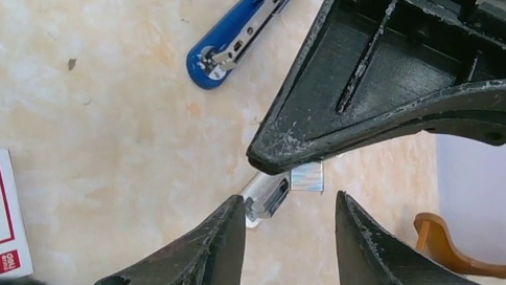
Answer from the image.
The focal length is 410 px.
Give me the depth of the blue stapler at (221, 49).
roughly 332 mm
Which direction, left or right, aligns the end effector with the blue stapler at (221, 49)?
left
